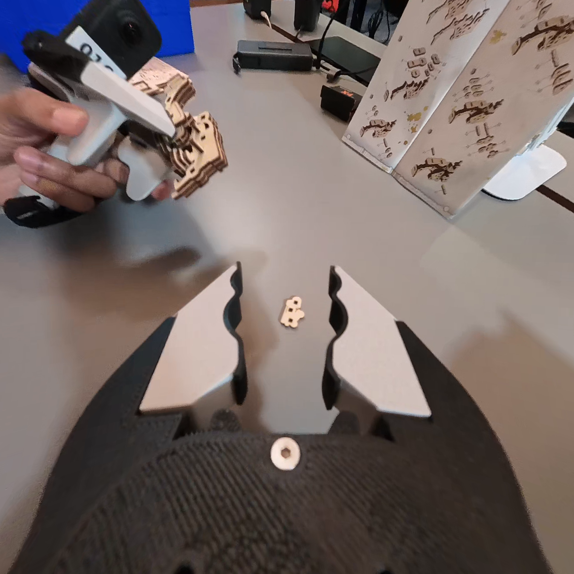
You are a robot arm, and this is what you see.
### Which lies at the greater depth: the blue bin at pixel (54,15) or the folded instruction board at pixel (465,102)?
The blue bin lies farther out.

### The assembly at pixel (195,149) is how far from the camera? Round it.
It's about 5 in away.

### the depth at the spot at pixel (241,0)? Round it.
It's roughly 24 in from the lens.

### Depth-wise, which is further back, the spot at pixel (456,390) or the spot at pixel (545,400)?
The spot at pixel (545,400), by depth.

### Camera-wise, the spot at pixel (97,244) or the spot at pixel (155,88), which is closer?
The spot at pixel (97,244).

